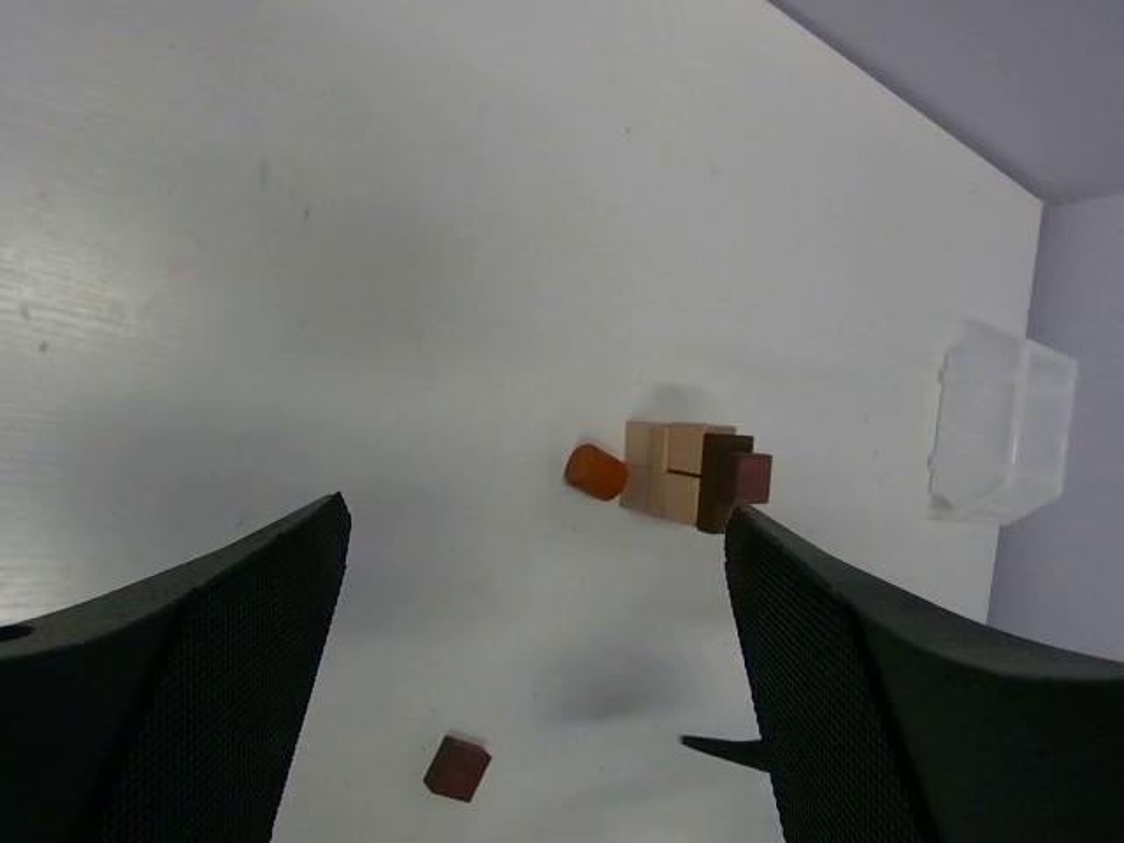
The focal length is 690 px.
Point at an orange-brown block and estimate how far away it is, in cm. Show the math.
Position in the image: (594, 471)
Endpoints: (569, 458), (624, 486)
Span in the image = √((624 − 569)² + (486 − 458)²) = 62 px
Actual span ≈ 4.0 cm
Depth = focal length × actual span / span in the image = 690 × 4.0 / 62 = 44.5 cm
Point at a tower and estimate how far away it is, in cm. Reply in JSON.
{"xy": [677, 471], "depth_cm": 43.7}
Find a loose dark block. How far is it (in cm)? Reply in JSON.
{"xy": [455, 770], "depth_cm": 41.1}
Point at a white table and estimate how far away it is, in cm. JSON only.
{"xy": [353, 264], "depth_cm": 36.9}
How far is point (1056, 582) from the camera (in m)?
0.771
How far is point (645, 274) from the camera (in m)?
0.479
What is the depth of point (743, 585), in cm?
13.1
